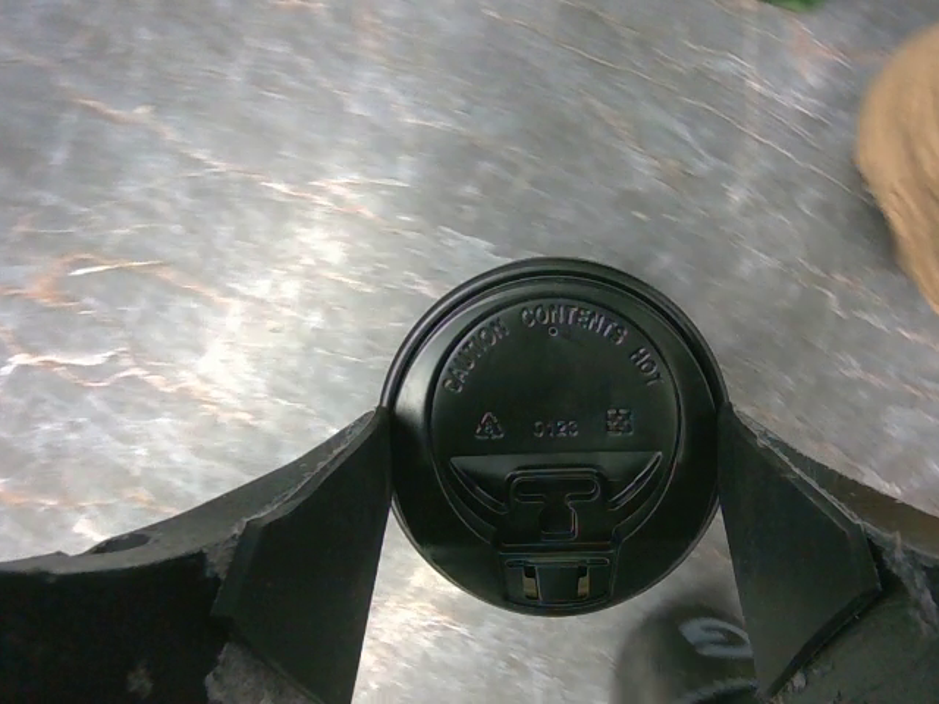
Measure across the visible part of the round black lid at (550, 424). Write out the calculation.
Actual span ≈ 8.4 cm
Edges: (537, 613), (563, 259)
Span in pixels = √((563 − 537)² + (613 − 259)²) = 355 px
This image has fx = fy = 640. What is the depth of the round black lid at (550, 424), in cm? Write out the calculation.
Depth = focal length × actual span / span in pixels = 640 × 8.4 / 355 = 15.1 cm
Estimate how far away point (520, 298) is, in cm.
14.7
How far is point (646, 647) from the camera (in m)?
0.246
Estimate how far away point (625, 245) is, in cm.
25.1
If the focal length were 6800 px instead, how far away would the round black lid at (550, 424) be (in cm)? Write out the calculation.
Depth = focal length × actual span / span in pixels = 6800 × 8.4 / 355 = 160.9 cm
